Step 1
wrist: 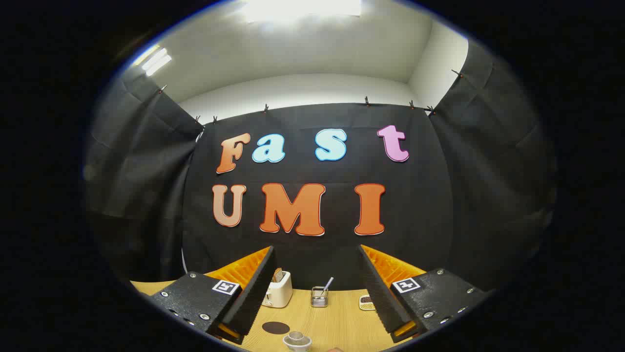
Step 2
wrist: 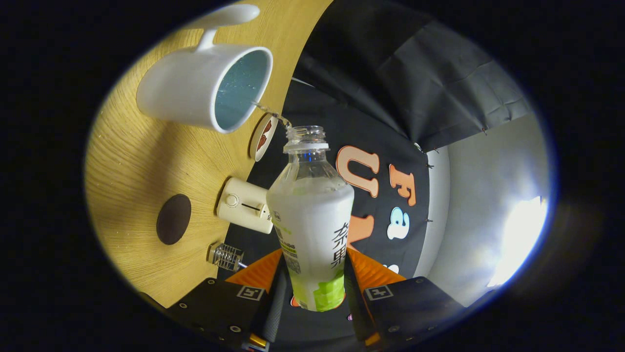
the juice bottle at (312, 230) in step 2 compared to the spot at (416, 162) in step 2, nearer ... The juice bottle at (312, 230) in step 2
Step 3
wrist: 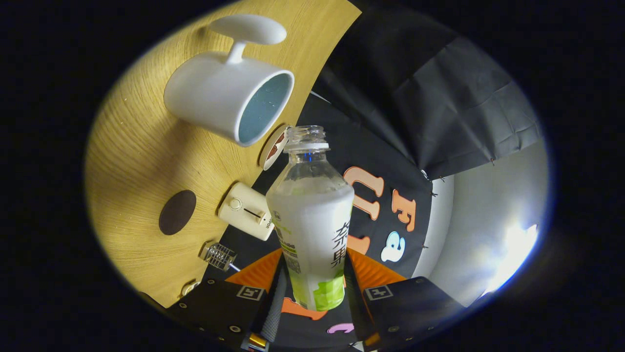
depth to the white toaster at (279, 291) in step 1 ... 48 cm
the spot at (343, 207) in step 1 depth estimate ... 80 cm
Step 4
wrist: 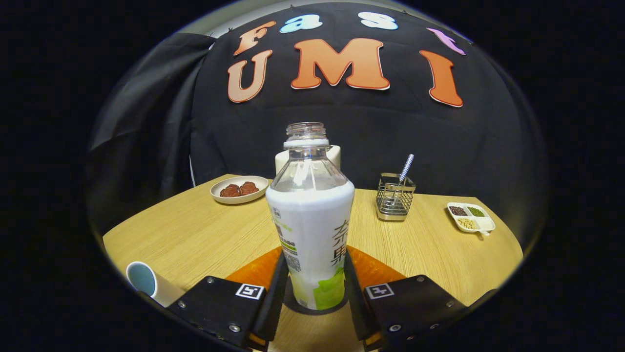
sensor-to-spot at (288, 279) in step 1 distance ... 60 cm
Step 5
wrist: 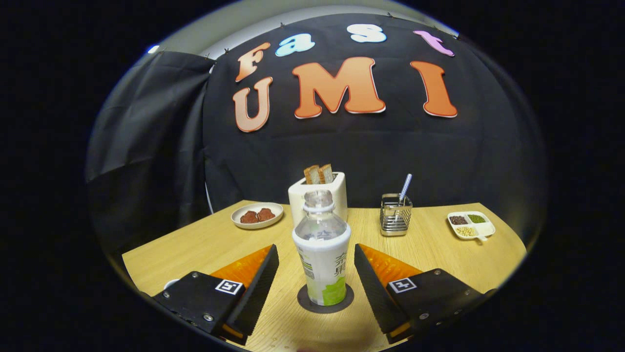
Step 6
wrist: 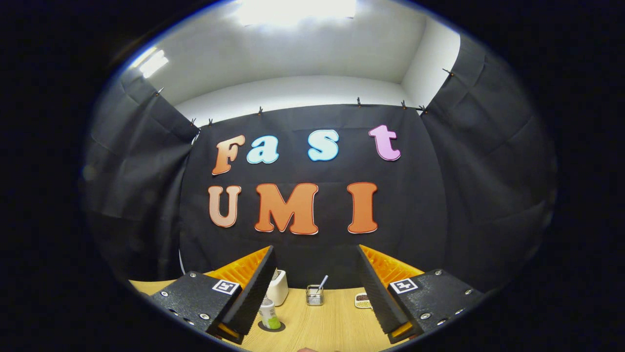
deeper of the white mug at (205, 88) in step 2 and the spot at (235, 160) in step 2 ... The spot at (235, 160) in step 2
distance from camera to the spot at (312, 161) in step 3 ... 10 cm
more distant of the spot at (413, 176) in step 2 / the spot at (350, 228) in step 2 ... The spot at (413, 176) in step 2
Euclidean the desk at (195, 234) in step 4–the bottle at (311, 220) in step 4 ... 36 cm
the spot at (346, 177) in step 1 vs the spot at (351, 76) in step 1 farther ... The spot at (351, 76) in step 1
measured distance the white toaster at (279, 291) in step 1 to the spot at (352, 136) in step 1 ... 102 cm
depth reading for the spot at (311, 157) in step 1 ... 92 cm
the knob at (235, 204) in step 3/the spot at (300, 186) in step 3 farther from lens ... The knob at (235, 204) in step 3
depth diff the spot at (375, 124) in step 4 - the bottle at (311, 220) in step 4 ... 38 cm
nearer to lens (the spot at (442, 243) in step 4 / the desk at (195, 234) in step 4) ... The spot at (442, 243) in step 4
